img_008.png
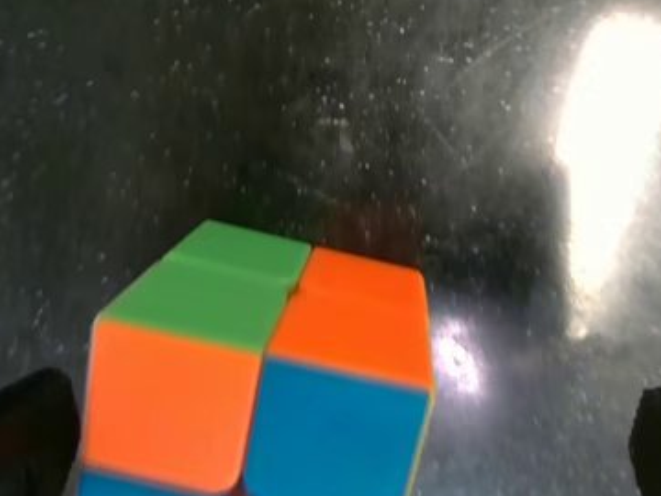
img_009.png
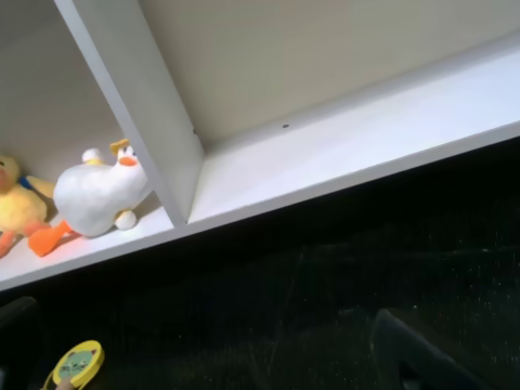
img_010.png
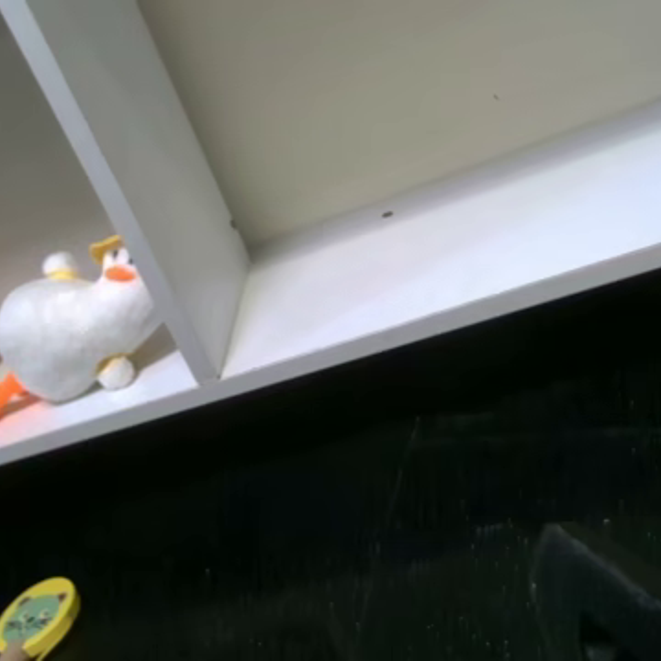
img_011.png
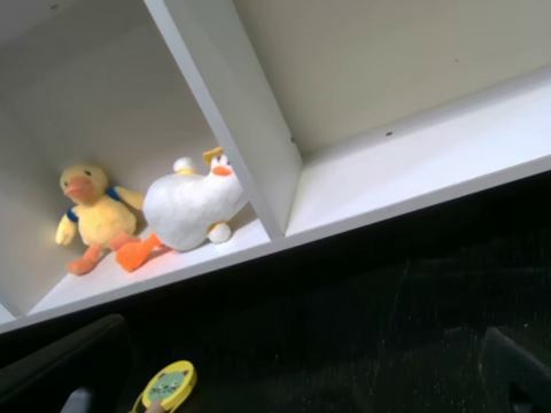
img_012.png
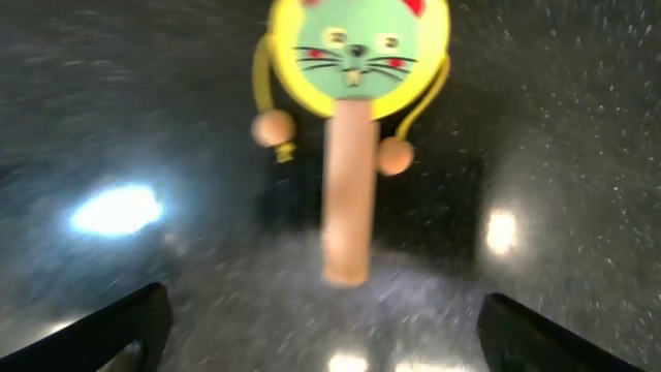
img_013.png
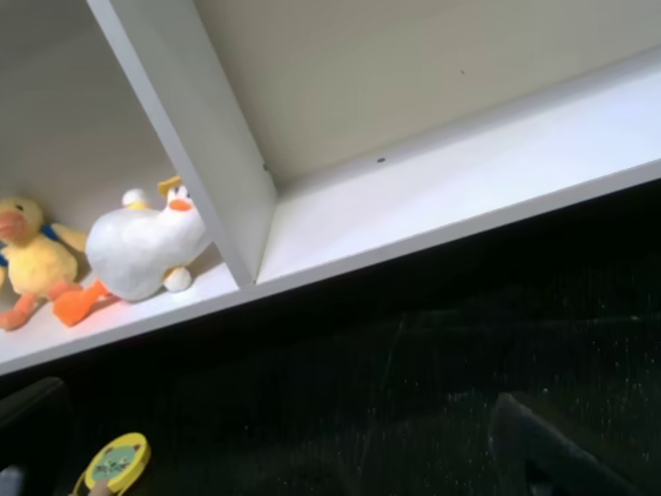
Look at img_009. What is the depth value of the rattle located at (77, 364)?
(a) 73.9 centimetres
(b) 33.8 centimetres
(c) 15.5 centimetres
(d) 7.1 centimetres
b
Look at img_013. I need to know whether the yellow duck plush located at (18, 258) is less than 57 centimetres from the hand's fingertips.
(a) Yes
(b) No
a
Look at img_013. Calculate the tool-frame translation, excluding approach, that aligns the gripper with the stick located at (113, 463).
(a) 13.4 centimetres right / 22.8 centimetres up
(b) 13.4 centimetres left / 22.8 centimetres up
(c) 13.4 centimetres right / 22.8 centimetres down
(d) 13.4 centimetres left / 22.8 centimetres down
d
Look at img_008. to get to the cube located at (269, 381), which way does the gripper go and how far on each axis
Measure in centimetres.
1.4 centimetres left / 1.0 centimetres up / 0.9 centimetres back
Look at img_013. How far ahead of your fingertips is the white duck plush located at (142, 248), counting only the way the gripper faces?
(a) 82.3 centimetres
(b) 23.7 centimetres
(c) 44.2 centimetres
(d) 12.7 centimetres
b
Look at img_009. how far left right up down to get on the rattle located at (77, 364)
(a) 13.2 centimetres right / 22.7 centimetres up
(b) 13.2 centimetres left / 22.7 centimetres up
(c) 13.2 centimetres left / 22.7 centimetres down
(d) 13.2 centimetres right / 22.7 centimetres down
c
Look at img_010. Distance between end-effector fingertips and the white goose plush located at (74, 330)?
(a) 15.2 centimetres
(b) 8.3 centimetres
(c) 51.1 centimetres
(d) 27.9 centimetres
d
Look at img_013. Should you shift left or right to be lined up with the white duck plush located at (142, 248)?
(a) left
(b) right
a
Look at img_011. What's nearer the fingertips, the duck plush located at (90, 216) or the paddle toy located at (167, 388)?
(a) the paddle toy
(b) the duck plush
a
